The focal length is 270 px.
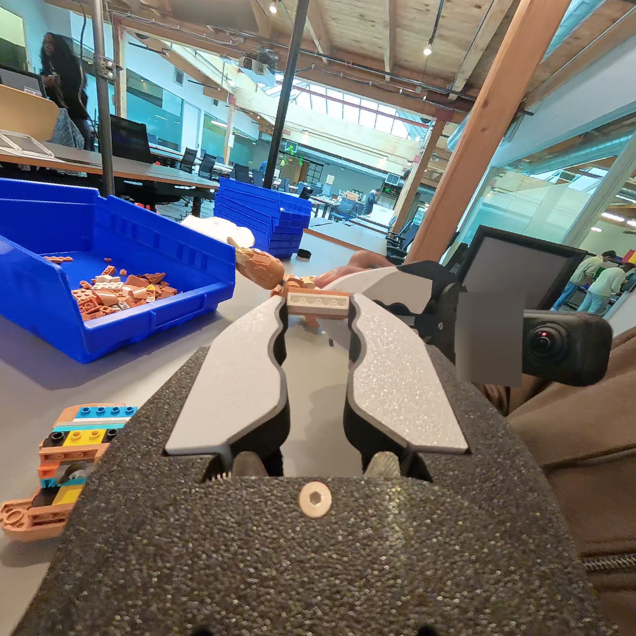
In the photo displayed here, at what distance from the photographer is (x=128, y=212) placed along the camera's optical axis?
1.392ft

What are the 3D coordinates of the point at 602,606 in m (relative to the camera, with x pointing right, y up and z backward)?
(0.158, -0.160, -0.148)

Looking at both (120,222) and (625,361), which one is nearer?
(625,361)

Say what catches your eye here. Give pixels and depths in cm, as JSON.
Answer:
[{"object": "multicoloured brick assembly", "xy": [68, 461], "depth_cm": 14.2}]

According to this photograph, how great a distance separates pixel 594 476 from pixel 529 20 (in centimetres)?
190.5

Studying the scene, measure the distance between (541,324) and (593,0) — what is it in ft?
10.167

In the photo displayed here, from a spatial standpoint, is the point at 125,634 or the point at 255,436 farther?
the point at 255,436

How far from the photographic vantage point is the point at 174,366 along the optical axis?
11.26 inches

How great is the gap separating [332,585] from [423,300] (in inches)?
6.94

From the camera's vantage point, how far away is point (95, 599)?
39 mm

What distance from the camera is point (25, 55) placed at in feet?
14.784

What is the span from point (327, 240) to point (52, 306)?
1.711 m

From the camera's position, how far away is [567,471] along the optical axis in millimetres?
206

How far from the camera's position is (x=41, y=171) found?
1.485 metres

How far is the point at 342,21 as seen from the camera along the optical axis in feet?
13.525

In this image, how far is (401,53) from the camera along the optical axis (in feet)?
14.690

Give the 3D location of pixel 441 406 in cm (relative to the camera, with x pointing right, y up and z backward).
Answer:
(3.3, -2.4, -7.2)

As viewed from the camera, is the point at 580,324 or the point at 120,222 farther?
the point at 120,222
